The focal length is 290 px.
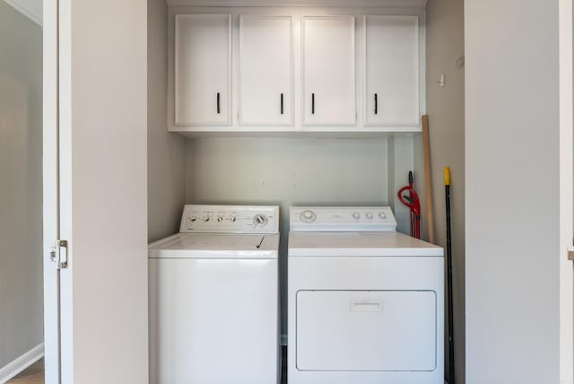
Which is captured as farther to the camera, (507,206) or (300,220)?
(300,220)

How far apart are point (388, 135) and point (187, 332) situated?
183 cm

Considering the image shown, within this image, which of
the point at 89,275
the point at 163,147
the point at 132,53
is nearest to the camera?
the point at 89,275

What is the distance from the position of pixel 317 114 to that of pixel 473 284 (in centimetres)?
130

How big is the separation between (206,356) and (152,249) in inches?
22.8

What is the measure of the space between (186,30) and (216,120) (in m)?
0.63

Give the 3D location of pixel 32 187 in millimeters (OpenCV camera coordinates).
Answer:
(-753, -15, 849)

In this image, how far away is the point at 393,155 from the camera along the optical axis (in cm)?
216

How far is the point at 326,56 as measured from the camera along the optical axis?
1890 mm

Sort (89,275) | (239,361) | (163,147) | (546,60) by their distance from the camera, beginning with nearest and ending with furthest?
(546,60) → (89,275) → (239,361) → (163,147)

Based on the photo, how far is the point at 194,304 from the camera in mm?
1388

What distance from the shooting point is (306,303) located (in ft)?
4.67

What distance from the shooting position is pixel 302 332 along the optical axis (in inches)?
55.9

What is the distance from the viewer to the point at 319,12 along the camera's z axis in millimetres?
1882

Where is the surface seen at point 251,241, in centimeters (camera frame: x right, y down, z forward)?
(-20, 28, 163)

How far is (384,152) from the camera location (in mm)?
2254

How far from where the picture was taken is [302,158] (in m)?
2.25

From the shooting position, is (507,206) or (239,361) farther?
(239,361)

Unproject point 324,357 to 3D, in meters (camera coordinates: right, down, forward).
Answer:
(0.18, 0.82, 1.42)

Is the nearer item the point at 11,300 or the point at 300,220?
the point at 11,300

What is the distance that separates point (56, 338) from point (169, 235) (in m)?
1.13

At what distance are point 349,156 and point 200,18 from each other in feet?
4.65

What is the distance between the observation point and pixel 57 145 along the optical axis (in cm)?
82
